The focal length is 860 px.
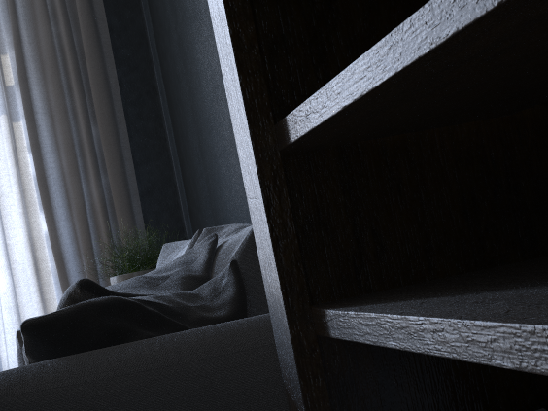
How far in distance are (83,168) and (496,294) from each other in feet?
12.3

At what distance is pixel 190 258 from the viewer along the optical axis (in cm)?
188

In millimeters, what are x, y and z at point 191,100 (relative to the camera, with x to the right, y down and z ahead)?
(-362, -462, 3785)

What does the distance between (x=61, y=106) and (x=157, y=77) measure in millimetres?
586

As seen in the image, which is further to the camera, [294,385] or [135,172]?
[135,172]

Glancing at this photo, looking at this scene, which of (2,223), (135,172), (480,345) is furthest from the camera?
(135,172)

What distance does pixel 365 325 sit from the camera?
34.6 inches

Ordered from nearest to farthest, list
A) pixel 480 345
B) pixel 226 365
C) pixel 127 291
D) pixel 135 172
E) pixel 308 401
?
pixel 480 345 → pixel 308 401 → pixel 226 365 → pixel 127 291 → pixel 135 172

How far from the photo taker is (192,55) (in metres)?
3.58

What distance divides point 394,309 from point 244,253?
0.74 meters

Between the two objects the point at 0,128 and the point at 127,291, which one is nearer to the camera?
the point at 127,291

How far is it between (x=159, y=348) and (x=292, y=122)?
16.4 inches

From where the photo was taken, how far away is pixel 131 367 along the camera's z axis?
1.18 m

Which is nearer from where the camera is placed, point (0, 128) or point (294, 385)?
point (294, 385)

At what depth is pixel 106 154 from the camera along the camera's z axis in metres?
4.36

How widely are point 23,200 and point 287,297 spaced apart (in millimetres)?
3450

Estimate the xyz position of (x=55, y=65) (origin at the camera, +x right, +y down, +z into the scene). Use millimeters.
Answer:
(-1112, -714, 4334)

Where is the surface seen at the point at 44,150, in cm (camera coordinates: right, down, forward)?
(-116, -28, 429)

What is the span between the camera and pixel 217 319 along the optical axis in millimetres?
1483

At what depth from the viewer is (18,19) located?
14.2 ft

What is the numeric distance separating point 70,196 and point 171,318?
2992mm

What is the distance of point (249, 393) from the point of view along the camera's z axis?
1177 millimetres

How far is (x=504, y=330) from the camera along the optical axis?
0.60 metres
